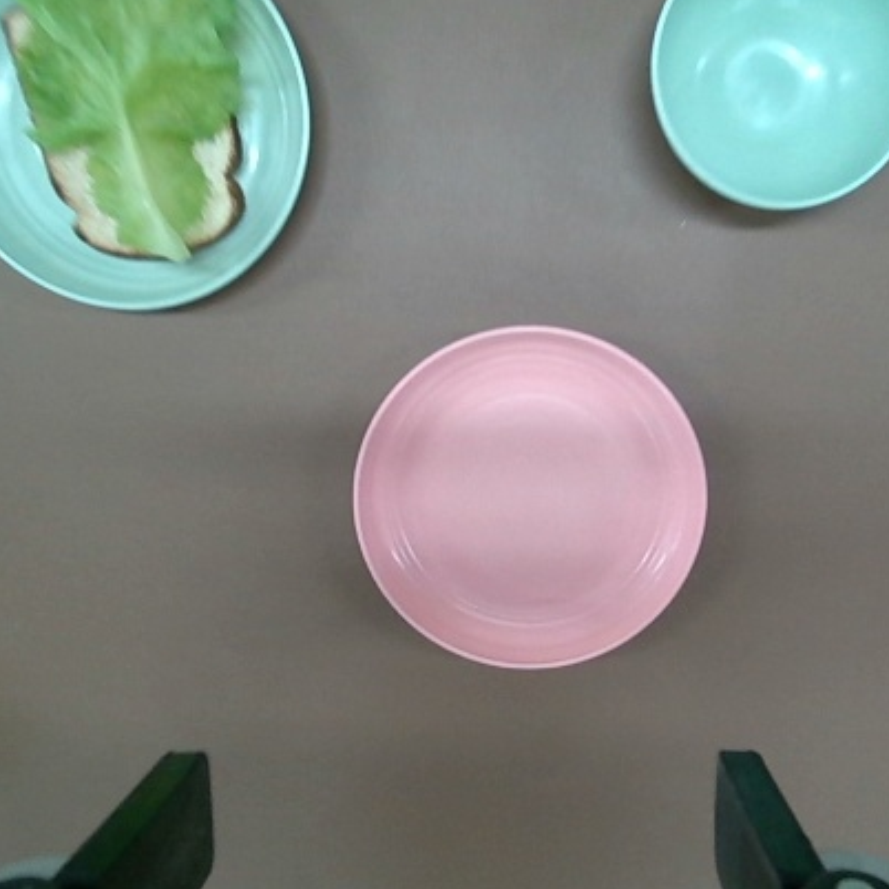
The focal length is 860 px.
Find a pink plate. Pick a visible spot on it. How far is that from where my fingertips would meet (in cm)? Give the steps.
Where the fingertips would meet: at (466, 771), depth ≈ 16.4 cm
Pink plate: at (529, 469), depth ≈ 50.4 cm
Ahead = object depth - fingertip depth = 50.4 - 16.4 = 34.0 cm
Right of the fingertips ≈ 1.6 cm
Down from the fingertips ≈ -4.9 cm
Distance = √(ahead² + right² + down²) = √(34.0² + 1.6² + (-4.9)²) = 34.4 cm
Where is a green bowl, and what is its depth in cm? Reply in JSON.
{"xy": [790, 51], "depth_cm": 45.2}
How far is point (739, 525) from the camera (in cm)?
51.1
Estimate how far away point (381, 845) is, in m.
0.547
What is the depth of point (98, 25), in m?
0.426
